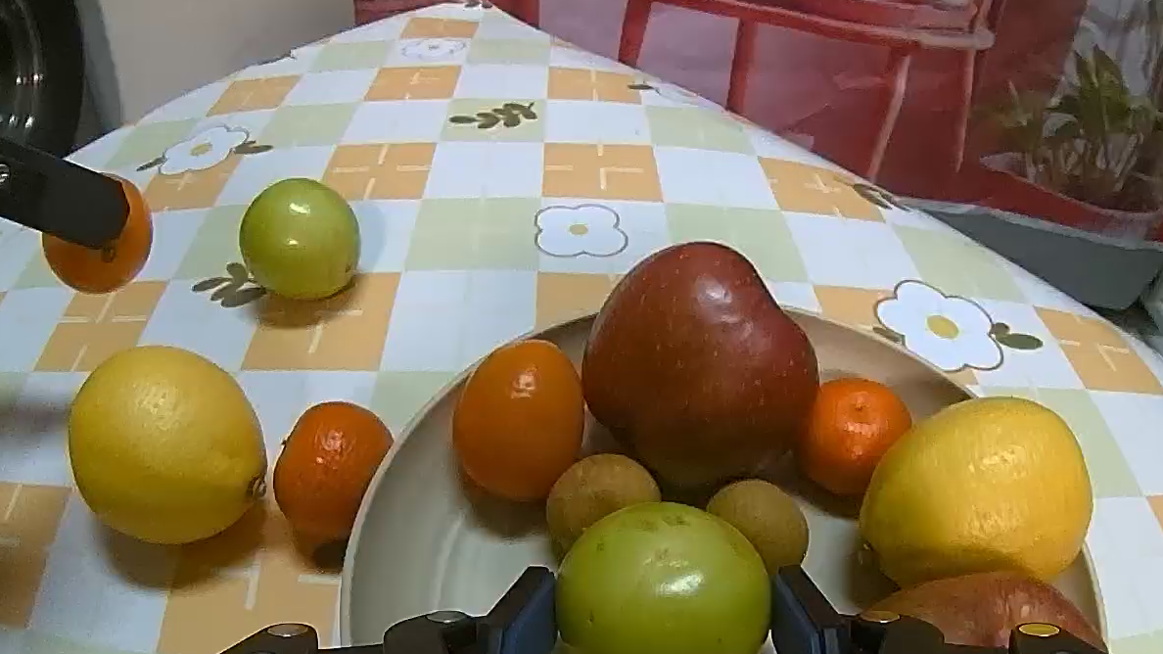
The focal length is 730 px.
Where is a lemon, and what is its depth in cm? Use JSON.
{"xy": [166, 444], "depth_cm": 15.4}
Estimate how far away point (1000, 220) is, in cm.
92.4
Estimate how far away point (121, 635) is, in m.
0.161
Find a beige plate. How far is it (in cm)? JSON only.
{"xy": [393, 541], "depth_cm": 17.5}
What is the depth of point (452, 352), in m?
0.246
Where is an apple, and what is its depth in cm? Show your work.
Position in the image: (698, 354)
Edge pixels: (622, 277), (773, 469)
Apparent size = √((773 - 622)² + (469 - 277)²) = 244 px
Physical size ≈ 6.4 cm
Distance = focal length × physical size / apparent size = 730 × 6.4 / 244 = 19.1 cm
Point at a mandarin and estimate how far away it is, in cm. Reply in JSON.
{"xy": [330, 468], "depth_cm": 17.3}
